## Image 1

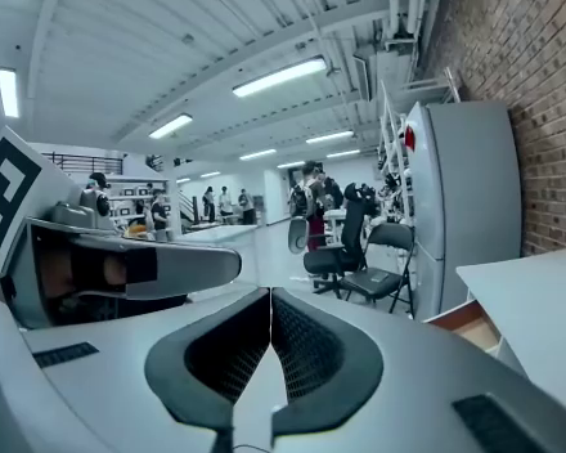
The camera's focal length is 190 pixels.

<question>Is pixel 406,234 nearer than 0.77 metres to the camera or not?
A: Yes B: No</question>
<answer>B: No</answer>
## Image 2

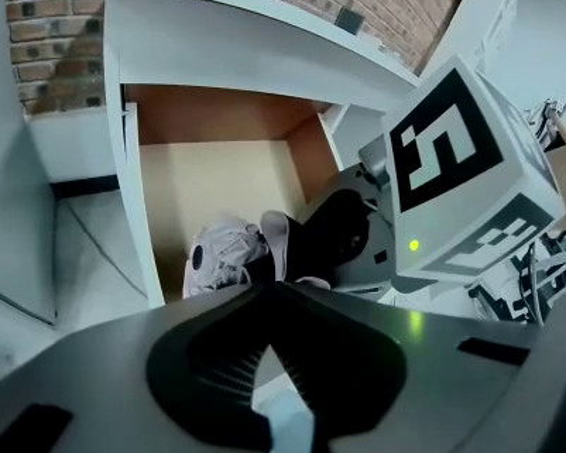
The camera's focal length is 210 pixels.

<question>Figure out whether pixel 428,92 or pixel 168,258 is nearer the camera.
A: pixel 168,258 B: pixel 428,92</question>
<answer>B: pixel 428,92</answer>
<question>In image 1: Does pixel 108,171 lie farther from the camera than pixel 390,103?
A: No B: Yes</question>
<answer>B: Yes</answer>
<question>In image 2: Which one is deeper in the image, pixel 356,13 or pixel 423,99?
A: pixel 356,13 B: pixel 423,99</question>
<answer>A: pixel 356,13</answer>
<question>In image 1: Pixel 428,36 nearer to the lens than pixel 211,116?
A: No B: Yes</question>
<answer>B: Yes</answer>
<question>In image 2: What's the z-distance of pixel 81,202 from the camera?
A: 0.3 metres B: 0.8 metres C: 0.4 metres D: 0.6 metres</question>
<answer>D: 0.6 metres</answer>
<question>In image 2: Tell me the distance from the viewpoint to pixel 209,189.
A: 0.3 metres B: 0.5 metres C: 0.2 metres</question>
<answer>A: 0.3 metres</answer>
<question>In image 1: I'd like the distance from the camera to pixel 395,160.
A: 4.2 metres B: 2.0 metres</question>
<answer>B: 2.0 metres</answer>
